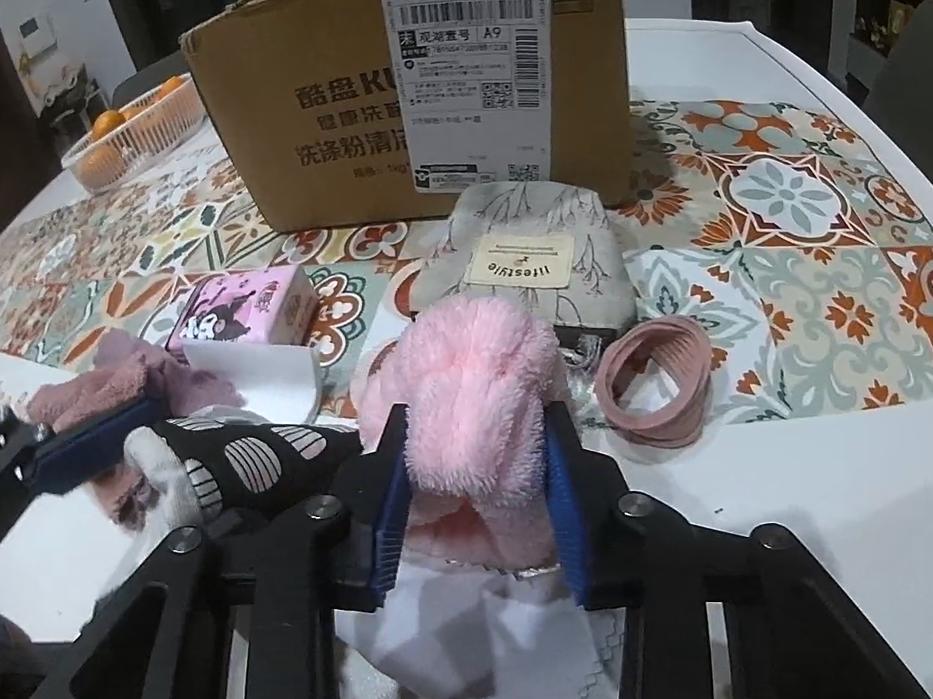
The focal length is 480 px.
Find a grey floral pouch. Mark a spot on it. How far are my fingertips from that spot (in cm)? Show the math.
Where the fingertips would meet: pixel (480, 422), depth ≈ 12.9 cm
Grey floral pouch: pixel (538, 254), depth ≈ 21.1 cm
Ahead = object depth − fingertip depth = 21.1 − 12.9 = 8.2 cm
Right of the fingertips ≈ 2.7 cm
Down from the fingertips ≈ -5.3 cm
Straight-line distance = √(ahead² + right² + down²) = √(8.2² + 2.7² + (-5.3)²) = 10.1 cm
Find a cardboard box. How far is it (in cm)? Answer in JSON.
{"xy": [423, 86], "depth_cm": 21.1}
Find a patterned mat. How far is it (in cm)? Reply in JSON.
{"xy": [815, 240], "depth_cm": 20.5}
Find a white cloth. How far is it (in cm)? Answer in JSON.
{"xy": [492, 654], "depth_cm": 11.0}
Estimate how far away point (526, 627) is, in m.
0.116
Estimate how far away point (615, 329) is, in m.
0.182
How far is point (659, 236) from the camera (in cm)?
22.9
